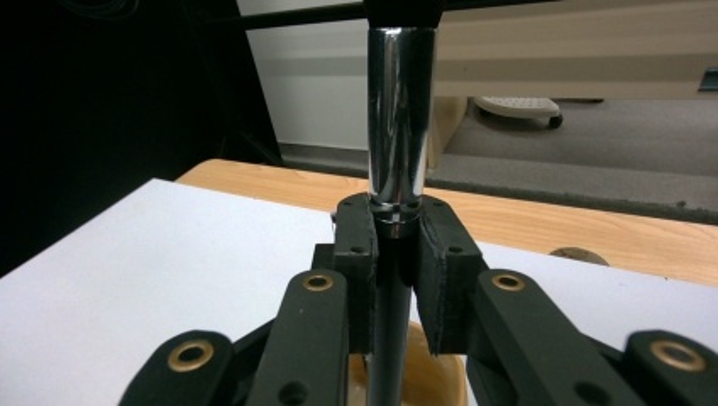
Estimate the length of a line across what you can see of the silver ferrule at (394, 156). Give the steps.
True size: about 4.5 cm
Endpoints: (390, 235), (402, 28)
Apparent size = sqrt((402 - 390)^2 + (235 - 28)^2) = 207 px
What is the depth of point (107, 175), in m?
1.113
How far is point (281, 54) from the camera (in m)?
1.510
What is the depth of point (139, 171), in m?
1.203
